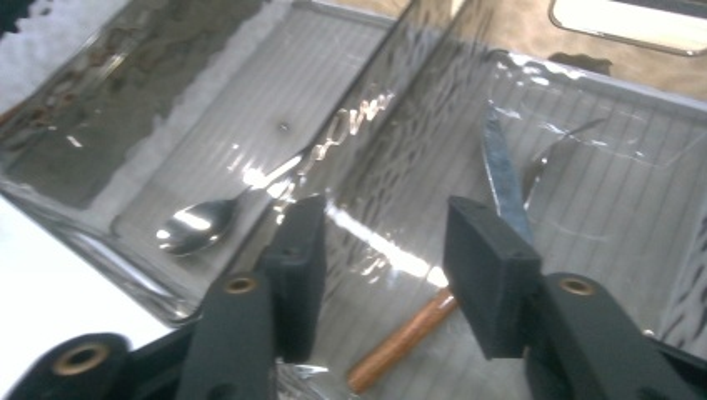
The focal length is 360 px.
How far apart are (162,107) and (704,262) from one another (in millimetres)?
332

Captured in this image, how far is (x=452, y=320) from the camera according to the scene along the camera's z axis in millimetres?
193

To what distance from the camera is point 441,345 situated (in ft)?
0.62

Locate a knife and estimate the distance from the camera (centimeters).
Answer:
(502, 170), 22.2 centimeters

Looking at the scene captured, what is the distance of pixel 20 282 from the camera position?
0.841 feet

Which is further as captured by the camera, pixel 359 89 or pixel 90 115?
pixel 90 115

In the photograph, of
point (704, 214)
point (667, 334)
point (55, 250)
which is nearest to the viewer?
point (667, 334)

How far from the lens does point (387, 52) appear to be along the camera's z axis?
0.19 m

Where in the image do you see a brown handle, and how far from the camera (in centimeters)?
(399, 342), 17.8 centimeters

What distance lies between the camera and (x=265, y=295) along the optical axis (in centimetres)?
6.7

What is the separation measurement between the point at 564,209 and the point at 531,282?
0.536 feet

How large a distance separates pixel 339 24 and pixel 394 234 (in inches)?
7.70

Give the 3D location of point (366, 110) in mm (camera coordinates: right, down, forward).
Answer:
(7, -47, 193)

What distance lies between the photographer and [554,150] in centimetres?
22.3

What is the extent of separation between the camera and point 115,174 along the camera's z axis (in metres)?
0.26

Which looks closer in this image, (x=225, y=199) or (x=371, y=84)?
(x=371, y=84)

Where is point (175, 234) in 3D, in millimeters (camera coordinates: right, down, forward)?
(-111, 22, 227)

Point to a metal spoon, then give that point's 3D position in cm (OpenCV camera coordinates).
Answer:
(195, 227), at (-10.0, 1.8, 23.1)

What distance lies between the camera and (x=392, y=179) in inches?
8.28

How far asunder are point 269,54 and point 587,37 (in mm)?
234
